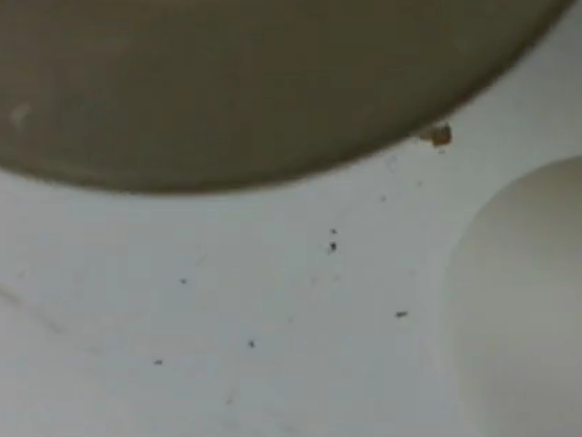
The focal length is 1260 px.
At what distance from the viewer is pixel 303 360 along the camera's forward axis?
17.5 centimetres

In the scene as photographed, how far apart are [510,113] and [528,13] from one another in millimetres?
91

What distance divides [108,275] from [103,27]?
0.312ft

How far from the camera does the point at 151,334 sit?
177 millimetres

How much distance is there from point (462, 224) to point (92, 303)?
2.00 inches

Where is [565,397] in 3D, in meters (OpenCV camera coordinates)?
(0.038, 0.025, 0.171)

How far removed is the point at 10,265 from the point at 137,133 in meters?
0.098

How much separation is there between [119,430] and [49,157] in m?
0.098

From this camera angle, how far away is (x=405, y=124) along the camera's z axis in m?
0.083

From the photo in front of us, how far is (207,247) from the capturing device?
0.577ft

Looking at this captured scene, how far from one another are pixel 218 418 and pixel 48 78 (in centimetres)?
9.7

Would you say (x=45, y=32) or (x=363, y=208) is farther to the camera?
(x=363, y=208)

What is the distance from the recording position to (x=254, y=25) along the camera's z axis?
84mm

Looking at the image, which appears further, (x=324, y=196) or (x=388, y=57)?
(x=324, y=196)

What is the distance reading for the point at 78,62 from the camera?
0.281 ft

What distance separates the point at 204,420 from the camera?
17.6 centimetres

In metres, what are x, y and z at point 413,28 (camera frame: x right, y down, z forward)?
(0.008, -0.012, 0.082)

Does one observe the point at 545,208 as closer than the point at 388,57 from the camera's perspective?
No

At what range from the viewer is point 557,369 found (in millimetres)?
171

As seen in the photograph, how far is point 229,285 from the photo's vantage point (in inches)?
6.92

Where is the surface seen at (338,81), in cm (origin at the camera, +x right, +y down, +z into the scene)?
(0.3, -0.9, 8.3)
